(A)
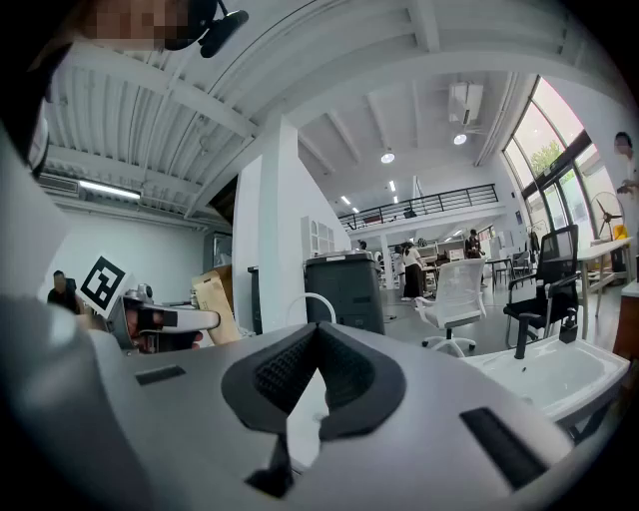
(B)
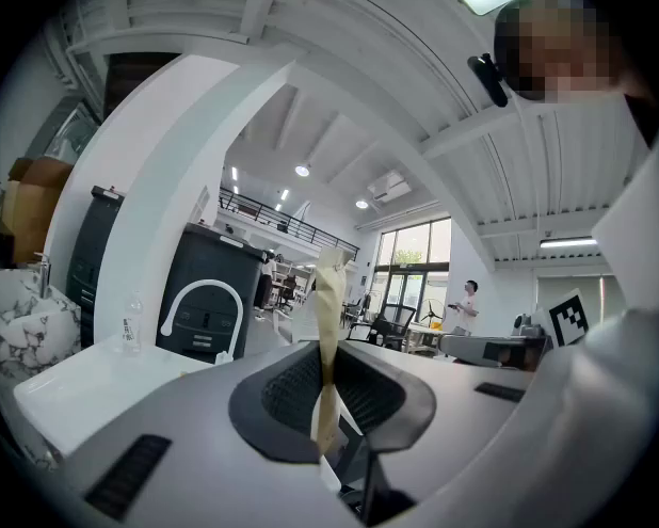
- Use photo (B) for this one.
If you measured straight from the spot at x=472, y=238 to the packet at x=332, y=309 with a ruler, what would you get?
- 3.24 meters
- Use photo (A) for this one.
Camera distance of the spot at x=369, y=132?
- 4.41 meters
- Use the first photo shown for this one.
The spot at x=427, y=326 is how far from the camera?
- 1.74 meters
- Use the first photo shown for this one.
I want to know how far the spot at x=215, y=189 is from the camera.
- 2.05 meters
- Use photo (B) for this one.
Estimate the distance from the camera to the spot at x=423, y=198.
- 4.89 meters
